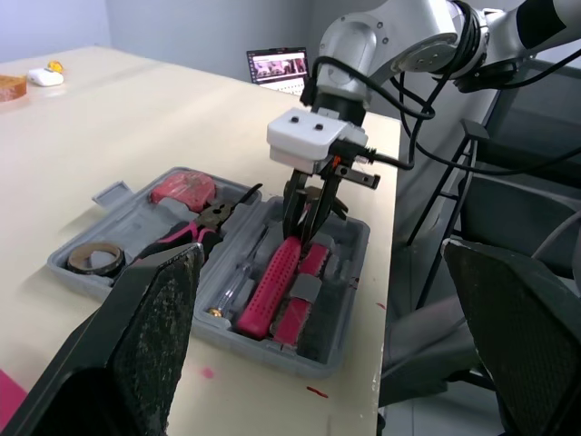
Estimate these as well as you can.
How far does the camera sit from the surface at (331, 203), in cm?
32.6cm.
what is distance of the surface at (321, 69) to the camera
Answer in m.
I'd estimate 0.297m.
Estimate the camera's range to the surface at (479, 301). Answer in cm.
Depth: 8.6cm.
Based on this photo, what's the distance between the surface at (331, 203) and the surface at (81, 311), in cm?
Straight line: 21.8cm.
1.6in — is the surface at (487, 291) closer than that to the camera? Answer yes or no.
no
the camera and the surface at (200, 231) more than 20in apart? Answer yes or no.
no
